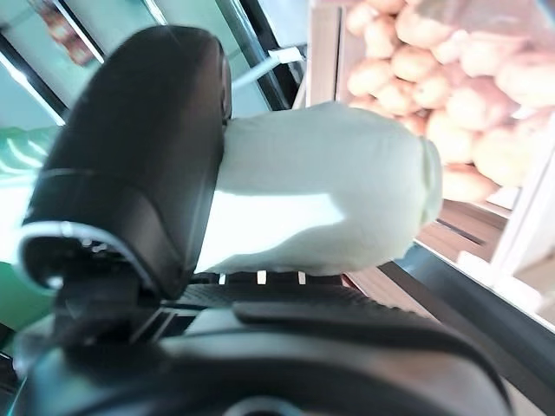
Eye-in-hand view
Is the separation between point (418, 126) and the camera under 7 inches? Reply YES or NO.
NO.
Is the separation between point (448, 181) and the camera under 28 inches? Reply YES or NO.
YES.
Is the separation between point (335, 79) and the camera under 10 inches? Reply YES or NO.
NO.
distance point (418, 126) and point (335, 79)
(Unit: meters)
I get 0.215 meters.
